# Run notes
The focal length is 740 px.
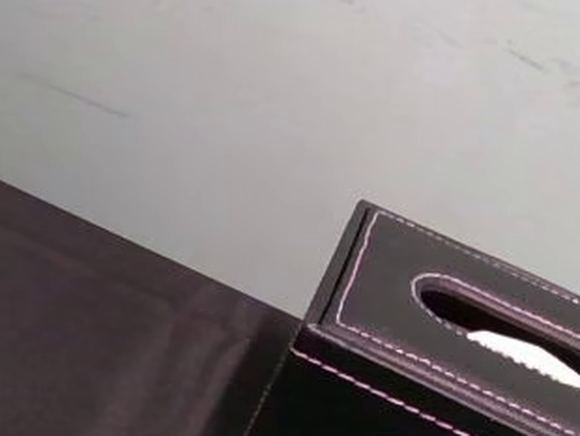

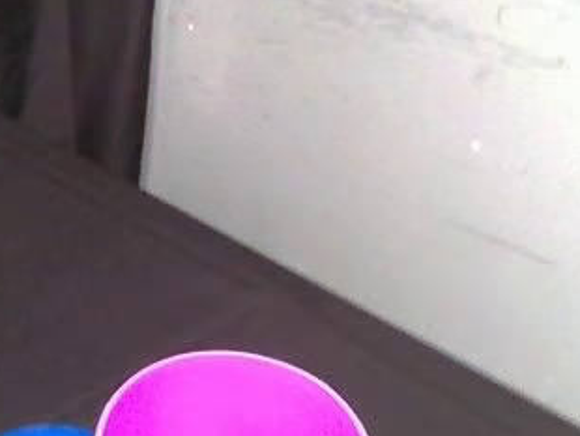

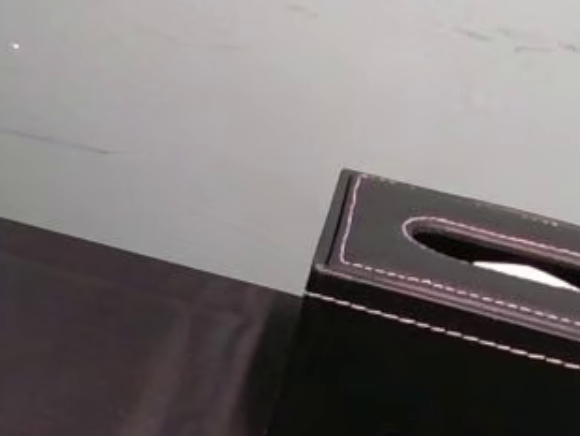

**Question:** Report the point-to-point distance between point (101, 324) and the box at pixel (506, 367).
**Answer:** Roughly 198 millimeters

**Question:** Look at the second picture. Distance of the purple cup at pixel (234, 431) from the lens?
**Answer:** Roughly 185 millimeters

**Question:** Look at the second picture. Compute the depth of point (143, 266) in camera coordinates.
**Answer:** Roughly 549 millimeters

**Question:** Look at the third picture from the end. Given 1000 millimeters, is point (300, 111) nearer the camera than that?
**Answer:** Yep

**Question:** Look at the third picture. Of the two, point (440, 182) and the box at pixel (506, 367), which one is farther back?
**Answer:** Point (440, 182)

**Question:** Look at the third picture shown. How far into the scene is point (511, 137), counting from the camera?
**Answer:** Roughly 702 millimeters

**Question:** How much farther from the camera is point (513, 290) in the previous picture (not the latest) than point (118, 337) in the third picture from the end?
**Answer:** 458 millimeters

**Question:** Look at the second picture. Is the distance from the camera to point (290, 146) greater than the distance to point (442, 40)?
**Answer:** Yep

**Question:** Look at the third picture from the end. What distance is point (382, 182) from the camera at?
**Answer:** Roughly 693 millimeters

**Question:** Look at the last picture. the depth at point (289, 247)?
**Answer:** Roughly 755 millimeters

